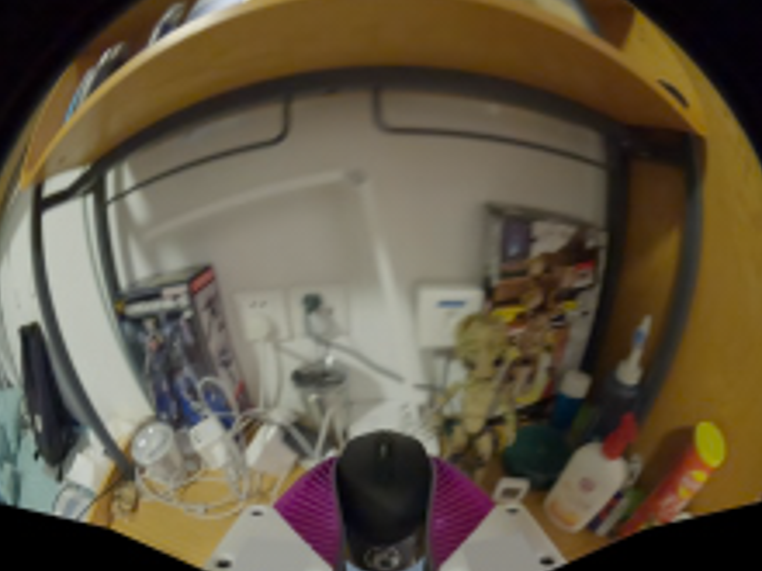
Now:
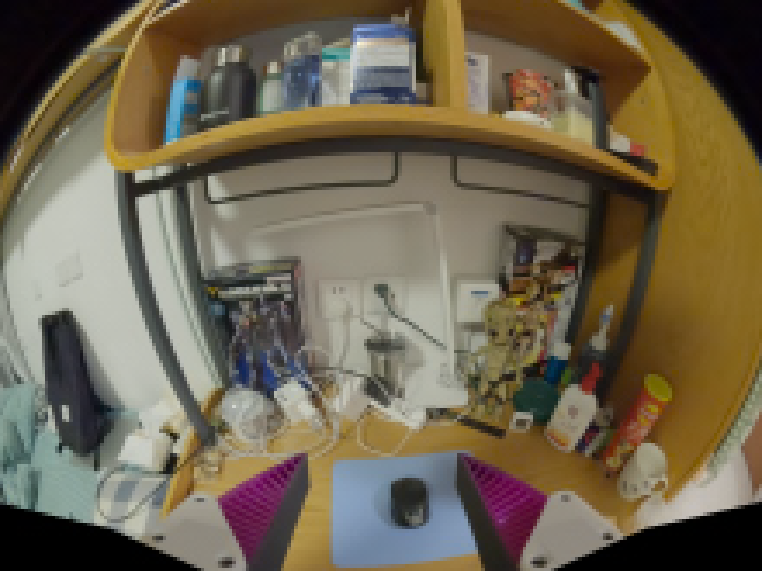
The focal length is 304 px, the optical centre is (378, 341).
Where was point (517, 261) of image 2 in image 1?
[506, 253]
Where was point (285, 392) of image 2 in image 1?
[201, 431]
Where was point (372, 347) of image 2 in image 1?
[301, 380]
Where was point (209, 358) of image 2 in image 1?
[137, 383]
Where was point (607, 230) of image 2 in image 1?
[633, 211]
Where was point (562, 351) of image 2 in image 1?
[577, 385]
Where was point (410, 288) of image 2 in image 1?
[353, 300]
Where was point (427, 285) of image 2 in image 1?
[375, 295]
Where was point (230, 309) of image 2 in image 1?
[137, 329]
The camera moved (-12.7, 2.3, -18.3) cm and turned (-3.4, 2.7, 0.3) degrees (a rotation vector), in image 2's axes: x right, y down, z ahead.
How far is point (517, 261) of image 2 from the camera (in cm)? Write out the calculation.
Match in image 1: (506, 253)
Lens distortion: too large to triangulate
Depth by eye ≈ 53.5 cm
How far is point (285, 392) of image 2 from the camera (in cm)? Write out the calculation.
Match in image 1: (201, 431)
Lens distortion: too large to triangulate
Depth by eye ≈ 61.1 cm
